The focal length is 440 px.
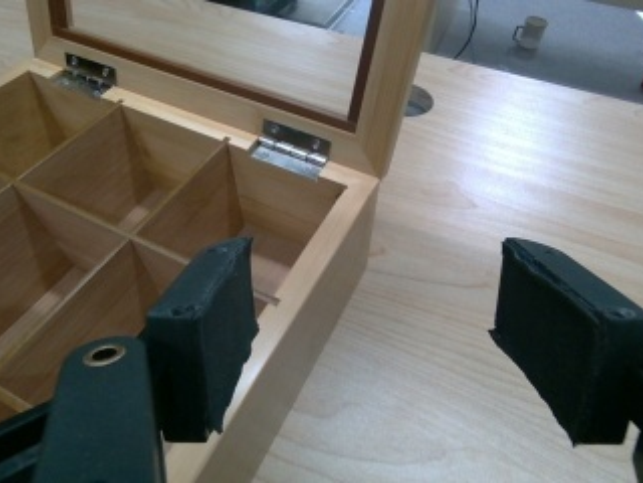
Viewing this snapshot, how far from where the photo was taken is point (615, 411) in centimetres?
6.9

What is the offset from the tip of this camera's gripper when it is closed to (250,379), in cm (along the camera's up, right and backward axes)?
(-3.9, -3.7, -3.4)

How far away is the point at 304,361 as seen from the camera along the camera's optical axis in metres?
0.202

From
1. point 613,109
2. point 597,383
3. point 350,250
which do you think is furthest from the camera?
point 613,109

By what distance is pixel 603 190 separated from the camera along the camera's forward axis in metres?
0.306

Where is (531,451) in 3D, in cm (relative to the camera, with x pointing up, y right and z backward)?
(-9.8, 9.8, -19.9)

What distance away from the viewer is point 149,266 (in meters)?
0.190

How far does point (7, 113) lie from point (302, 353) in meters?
0.222

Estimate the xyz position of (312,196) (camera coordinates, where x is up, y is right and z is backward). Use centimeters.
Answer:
(2.3, -0.4, -21.9)

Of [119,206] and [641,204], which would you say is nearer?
[119,206]

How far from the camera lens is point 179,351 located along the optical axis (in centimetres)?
7.1

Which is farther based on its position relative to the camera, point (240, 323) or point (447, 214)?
point (447, 214)

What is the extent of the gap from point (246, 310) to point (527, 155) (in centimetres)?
30.2

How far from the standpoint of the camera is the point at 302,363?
0.659 feet

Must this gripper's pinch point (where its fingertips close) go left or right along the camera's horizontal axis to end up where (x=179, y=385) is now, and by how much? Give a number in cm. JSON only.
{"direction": "left", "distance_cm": 3.7}

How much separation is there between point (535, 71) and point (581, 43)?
1.183 ft

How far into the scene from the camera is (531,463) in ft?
0.643

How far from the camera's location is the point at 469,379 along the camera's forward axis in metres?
0.221

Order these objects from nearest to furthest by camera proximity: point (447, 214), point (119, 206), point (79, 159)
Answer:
1. point (79, 159)
2. point (119, 206)
3. point (447, 214)

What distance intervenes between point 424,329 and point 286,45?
315mm

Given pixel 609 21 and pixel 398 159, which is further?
pixel 609 21

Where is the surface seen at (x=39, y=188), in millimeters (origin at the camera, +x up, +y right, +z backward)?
(26, -136, -216)

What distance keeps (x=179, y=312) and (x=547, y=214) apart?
284mm

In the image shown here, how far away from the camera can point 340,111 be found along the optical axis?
0.212 metres

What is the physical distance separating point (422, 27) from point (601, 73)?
6.155 feet

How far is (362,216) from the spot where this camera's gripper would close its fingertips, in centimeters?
9.1

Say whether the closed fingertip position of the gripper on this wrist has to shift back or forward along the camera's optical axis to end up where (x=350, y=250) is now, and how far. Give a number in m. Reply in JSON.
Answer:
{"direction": "forward", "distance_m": 0.093}
